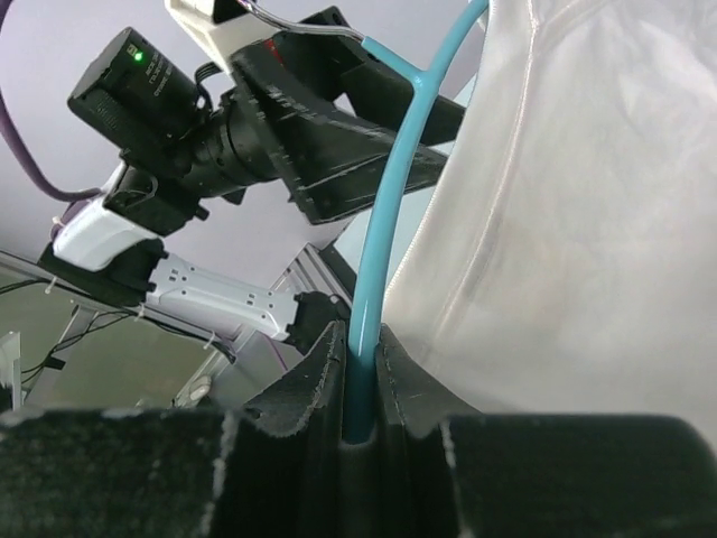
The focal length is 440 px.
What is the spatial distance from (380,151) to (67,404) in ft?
3.221

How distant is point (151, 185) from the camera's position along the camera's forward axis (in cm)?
32.5

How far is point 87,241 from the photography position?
44.7 cm

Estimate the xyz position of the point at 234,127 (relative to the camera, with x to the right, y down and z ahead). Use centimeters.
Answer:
(-8.1, -9.1, 27.4)

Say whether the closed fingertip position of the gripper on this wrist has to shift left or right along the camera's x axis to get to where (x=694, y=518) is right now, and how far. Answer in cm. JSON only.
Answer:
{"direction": "right", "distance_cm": 2.4}

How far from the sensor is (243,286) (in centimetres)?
61.0

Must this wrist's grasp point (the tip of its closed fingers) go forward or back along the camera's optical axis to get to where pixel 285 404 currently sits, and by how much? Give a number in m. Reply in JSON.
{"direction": "back", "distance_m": 0.074}

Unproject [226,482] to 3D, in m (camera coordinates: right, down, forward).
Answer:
(-0.010, 0.015, 0.031)

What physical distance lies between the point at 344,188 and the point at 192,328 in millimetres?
792

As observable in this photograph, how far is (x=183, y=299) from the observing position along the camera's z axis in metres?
0.579

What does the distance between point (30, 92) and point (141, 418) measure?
2.654ft

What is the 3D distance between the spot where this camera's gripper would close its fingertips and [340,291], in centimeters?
68.1

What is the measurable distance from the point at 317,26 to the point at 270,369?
27.78 inches

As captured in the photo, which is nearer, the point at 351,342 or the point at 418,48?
the point at 351,342

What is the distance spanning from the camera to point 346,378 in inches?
3.54

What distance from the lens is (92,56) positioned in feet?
2.098

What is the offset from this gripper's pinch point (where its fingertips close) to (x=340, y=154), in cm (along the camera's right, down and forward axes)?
(-1.1, -8.0, 8.4)

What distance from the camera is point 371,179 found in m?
0.240

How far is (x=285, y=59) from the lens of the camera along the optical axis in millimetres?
254

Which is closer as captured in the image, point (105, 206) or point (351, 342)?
point (351, 342)

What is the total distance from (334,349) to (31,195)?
0.799 m

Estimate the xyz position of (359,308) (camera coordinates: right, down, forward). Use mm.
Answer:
(-1, 10, 118)

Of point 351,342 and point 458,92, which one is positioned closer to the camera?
point 351,342

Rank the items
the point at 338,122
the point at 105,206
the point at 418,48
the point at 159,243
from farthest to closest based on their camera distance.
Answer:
the point at 418,48
the point at 159,243
the point at 105,206
the point at 338,122

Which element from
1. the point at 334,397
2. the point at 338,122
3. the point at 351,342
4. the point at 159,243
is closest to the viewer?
the point at 334,397

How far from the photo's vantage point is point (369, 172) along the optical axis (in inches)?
9.33

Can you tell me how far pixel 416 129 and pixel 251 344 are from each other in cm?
86.5
